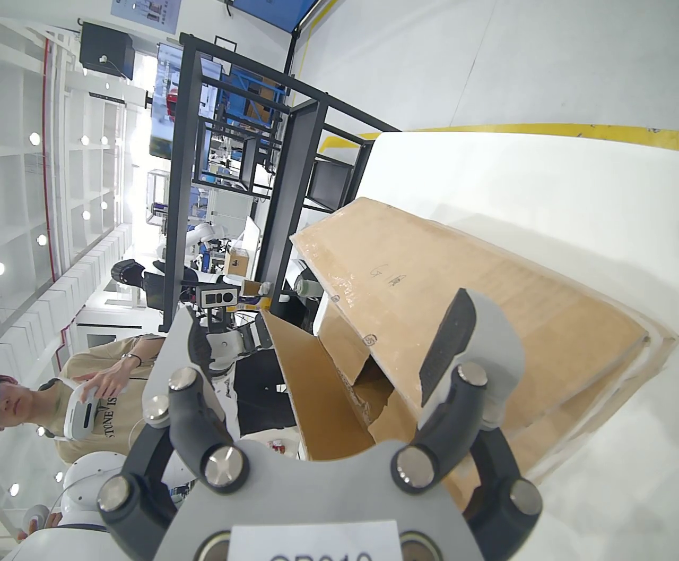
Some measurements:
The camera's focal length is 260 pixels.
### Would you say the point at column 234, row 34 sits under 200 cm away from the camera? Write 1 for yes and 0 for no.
0

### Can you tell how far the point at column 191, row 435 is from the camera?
6.4 cm

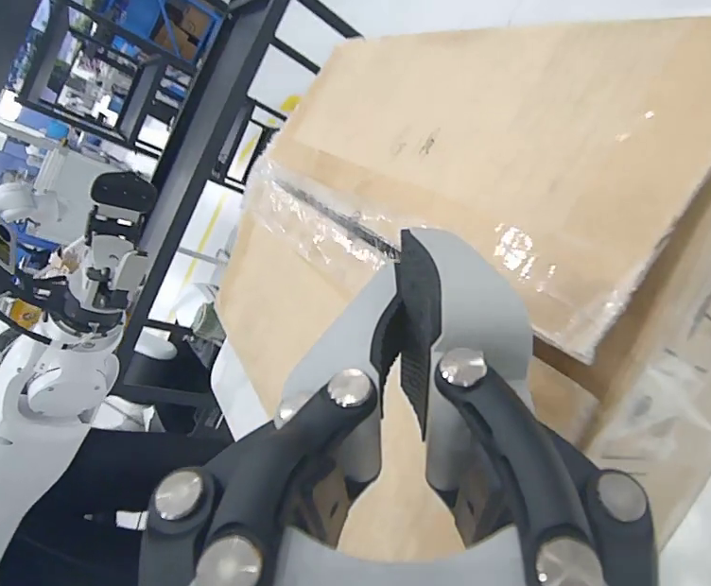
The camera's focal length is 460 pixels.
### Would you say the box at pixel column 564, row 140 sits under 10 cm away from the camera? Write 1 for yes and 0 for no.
0

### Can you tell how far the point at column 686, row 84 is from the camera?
11.9 cm

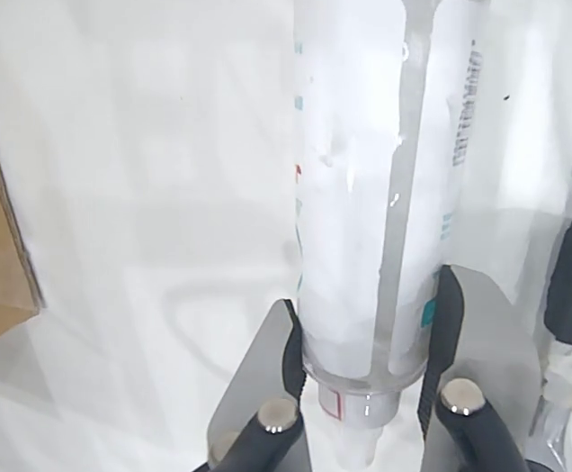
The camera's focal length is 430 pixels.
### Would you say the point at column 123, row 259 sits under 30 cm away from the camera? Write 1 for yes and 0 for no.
1

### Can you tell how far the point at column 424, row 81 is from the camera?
7.7 cm

